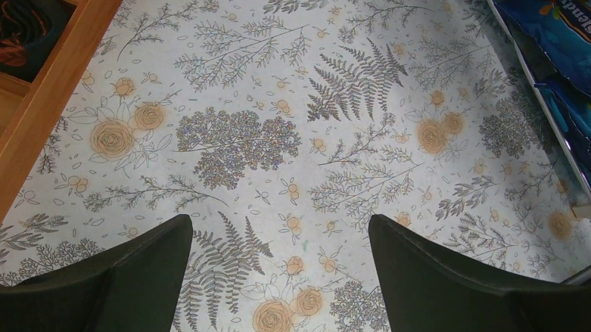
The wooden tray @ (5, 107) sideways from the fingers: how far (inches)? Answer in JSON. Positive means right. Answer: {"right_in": -9.9}
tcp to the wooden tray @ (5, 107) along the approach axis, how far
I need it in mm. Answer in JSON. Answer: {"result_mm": 153}
